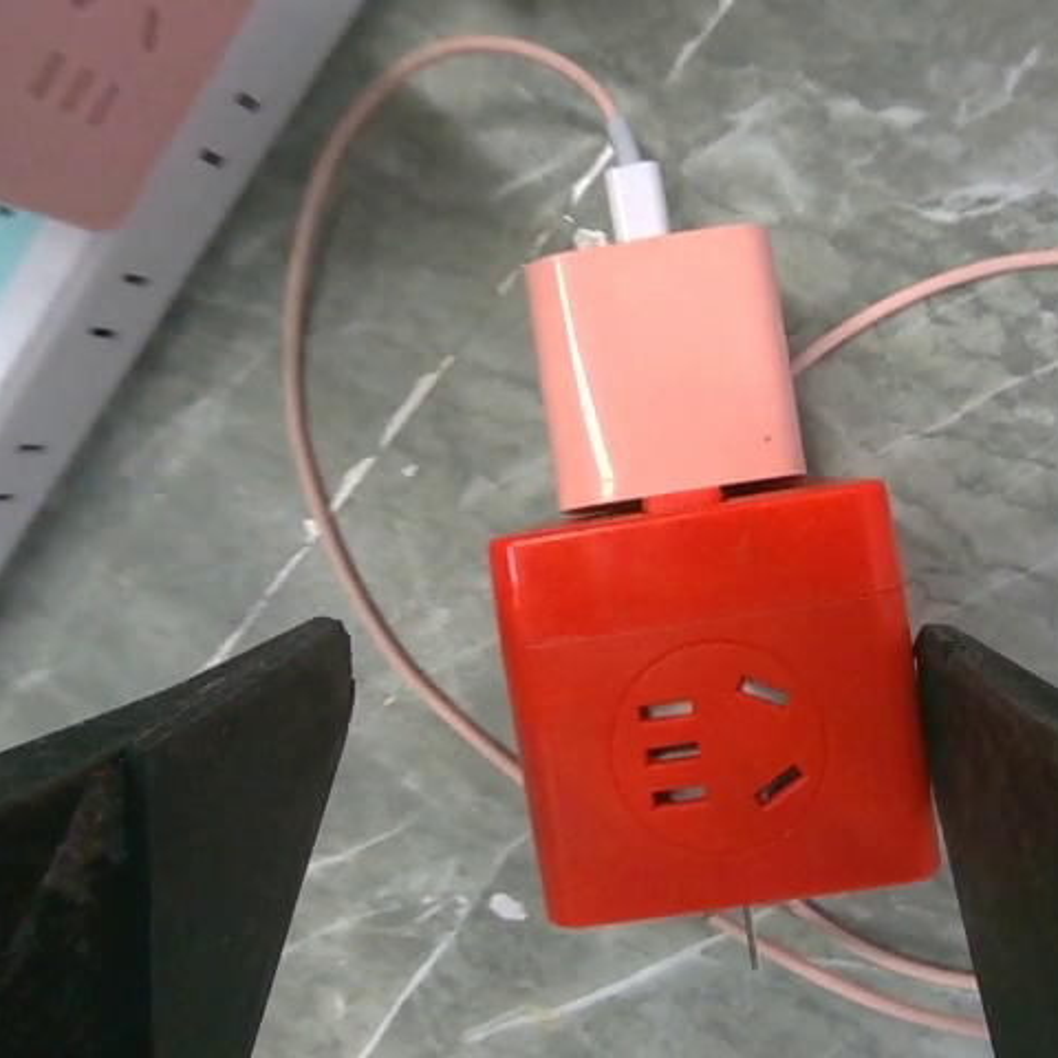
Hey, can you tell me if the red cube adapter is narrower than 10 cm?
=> Yes
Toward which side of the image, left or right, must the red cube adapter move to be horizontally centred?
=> Left
